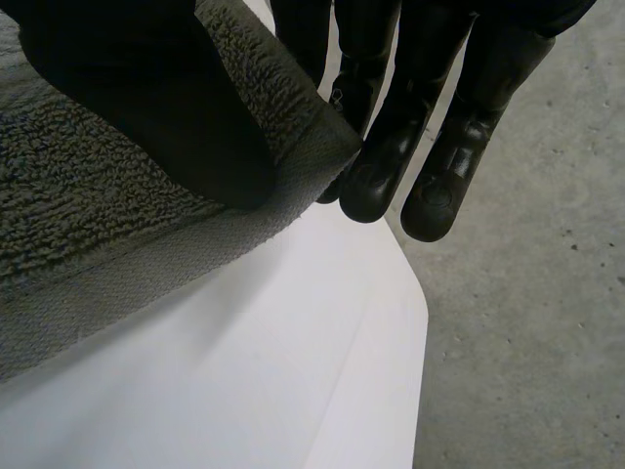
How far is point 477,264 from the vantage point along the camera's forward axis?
1.833 ft

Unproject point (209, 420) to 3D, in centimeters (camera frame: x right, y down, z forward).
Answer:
(-4.7, 8.9, 18.0)

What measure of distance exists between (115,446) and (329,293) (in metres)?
0.209

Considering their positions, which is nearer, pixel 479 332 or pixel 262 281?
pixel 262 281

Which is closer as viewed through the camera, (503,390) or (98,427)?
(98,427)

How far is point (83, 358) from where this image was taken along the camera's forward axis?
146mm

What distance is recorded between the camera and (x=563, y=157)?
0.474 meters

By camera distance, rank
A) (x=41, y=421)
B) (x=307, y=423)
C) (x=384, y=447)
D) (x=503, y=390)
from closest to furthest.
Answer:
(x=41, y=421) < (x=307, y=423) < (x=384, y=447) < (x=503, y=390)

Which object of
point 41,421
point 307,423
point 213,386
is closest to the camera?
point 41,421

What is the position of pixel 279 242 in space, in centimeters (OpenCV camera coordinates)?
(-2.2, 0.9, 29.5)

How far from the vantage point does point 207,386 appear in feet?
0.613

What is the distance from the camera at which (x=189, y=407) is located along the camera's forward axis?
174 mm

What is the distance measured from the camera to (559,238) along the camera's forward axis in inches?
20.05

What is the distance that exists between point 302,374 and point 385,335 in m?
0.167

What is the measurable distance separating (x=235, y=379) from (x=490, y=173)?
0.443 m

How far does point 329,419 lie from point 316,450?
2.7cm

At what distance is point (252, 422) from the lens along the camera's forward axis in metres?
0.201

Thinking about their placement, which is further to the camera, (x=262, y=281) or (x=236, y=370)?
(x=262, y=281)

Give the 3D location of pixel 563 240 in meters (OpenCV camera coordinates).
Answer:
(0.340, 0.013, 0.508)

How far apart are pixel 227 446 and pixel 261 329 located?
69 mm

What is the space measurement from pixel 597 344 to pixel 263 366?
544mm

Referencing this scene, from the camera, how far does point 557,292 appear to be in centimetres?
53.5

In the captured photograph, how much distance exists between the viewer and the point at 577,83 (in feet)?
1.453
